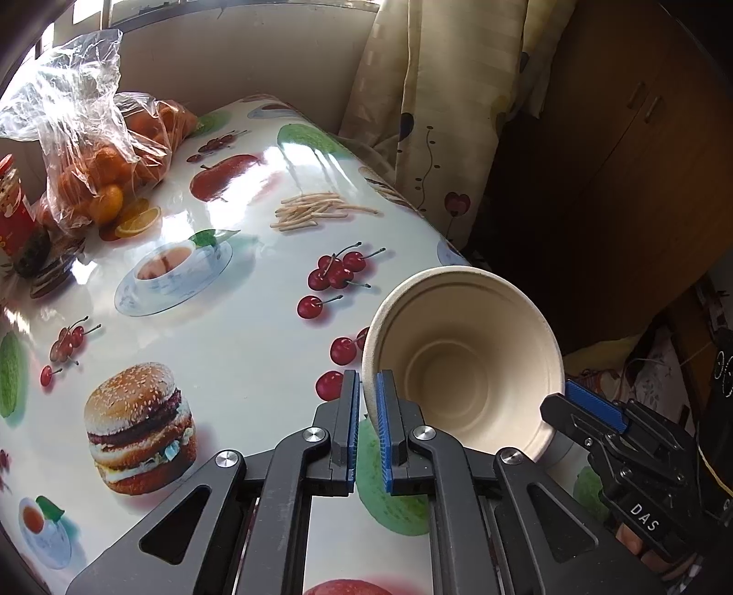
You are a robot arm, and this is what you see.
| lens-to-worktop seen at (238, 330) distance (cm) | 17.6 |
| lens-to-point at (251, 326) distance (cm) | 18.0 |
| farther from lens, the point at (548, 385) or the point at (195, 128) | point at (195, 128) |
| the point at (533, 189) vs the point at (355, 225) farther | point at (533, 189) |
